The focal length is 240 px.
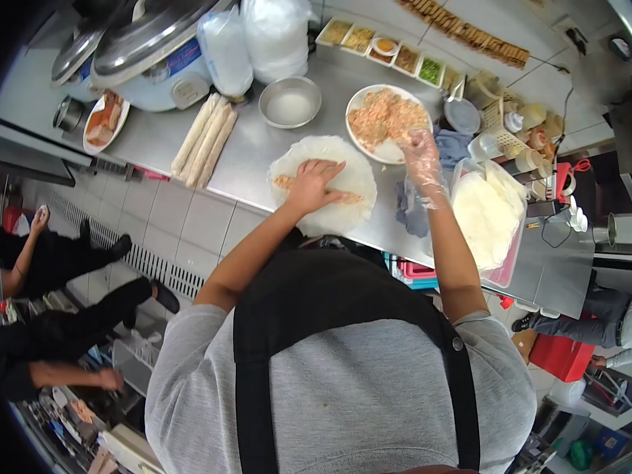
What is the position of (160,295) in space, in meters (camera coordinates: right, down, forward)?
(-1.016, 0.370, 1.308)

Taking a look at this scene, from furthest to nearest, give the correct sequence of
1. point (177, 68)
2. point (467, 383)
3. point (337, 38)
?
point (337, 38), point (177, 68), point (467, 383)

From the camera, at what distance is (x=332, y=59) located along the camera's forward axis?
0.58m

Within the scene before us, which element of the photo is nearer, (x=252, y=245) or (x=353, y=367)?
(x=353, y=367)

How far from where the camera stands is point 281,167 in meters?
0.57

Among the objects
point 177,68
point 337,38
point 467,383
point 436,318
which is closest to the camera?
point 467,383

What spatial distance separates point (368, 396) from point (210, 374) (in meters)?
0.13

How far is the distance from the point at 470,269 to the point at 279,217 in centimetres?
35.9

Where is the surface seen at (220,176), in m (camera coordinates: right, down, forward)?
(-0.245, -0.151, 0.572)

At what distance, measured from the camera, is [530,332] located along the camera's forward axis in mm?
1404

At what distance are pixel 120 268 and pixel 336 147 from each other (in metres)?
1.67

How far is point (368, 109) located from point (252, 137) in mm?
295

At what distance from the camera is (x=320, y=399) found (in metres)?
0.15

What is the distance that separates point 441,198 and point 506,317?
1.70m

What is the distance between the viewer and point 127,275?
1.30m

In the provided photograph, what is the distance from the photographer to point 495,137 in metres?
0.50

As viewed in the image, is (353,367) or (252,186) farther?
(252,186)

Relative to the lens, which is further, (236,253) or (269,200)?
(269,200)

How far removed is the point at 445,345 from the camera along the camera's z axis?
195 mm

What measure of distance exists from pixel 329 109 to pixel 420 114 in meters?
0.24

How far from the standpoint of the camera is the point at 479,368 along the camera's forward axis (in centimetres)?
17.3

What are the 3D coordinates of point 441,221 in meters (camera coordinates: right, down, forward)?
(0.228, -0.029, 0.401)

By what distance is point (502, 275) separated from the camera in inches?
22.27
